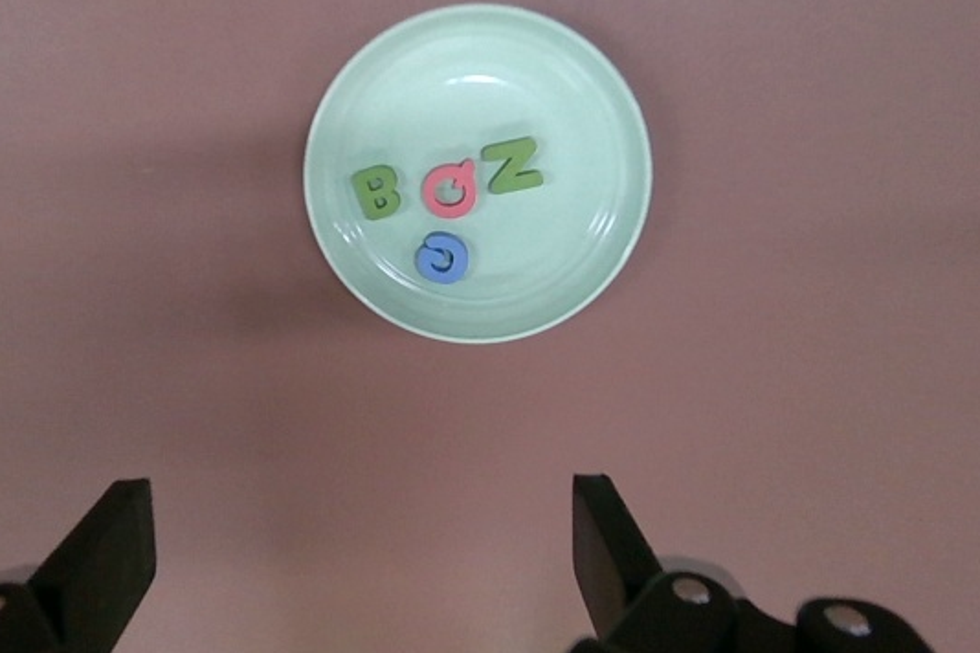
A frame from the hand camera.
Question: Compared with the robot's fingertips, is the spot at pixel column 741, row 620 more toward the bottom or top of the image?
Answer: Bottom

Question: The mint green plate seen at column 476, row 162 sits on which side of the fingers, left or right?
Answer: Right

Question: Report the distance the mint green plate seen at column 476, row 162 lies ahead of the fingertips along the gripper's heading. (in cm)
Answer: Around 26.8 centimetres

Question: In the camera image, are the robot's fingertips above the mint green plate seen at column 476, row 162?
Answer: No

